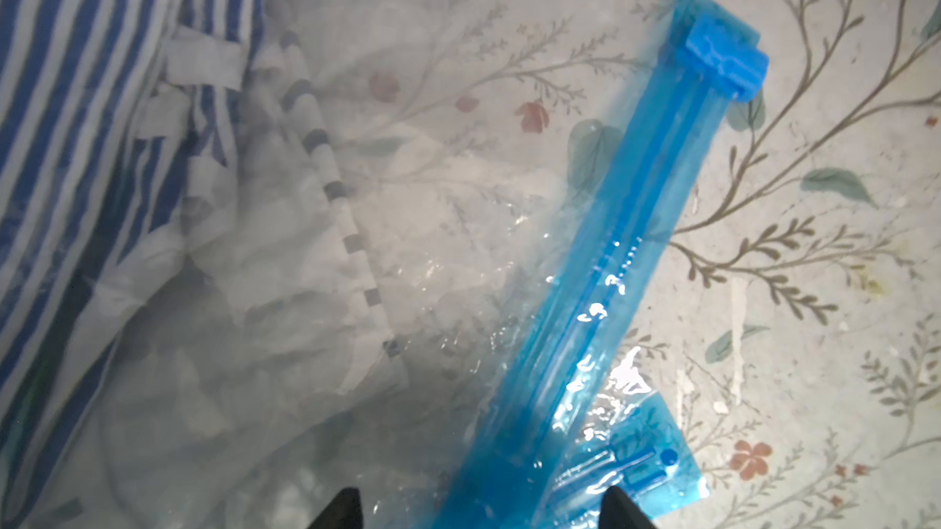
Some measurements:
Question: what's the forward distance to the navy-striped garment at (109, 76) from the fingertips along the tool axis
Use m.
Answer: 0.072m

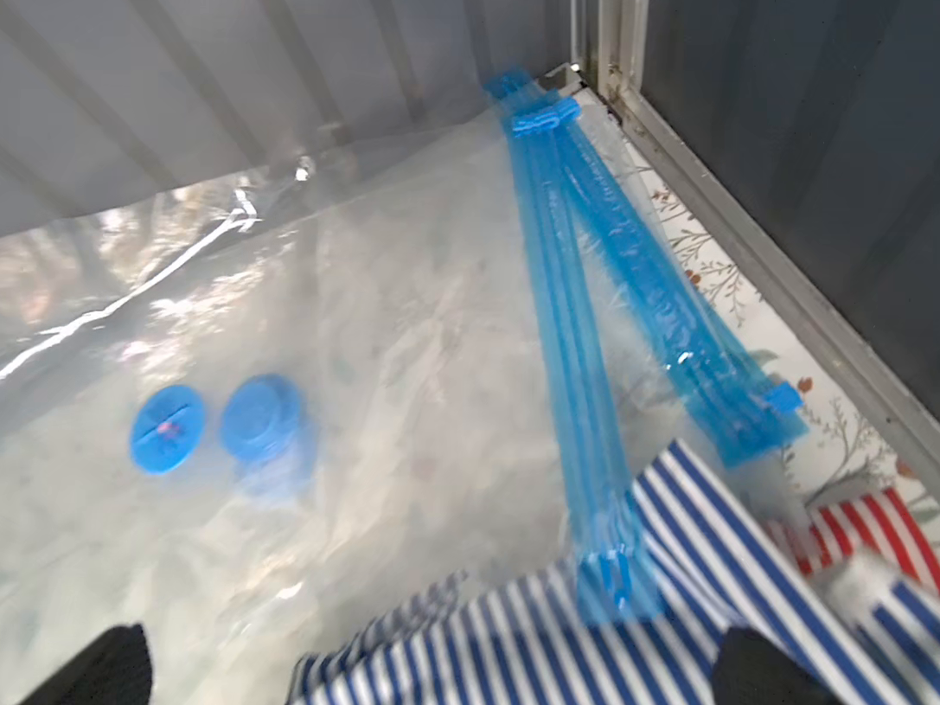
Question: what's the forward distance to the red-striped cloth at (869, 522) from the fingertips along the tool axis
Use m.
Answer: 0.138m

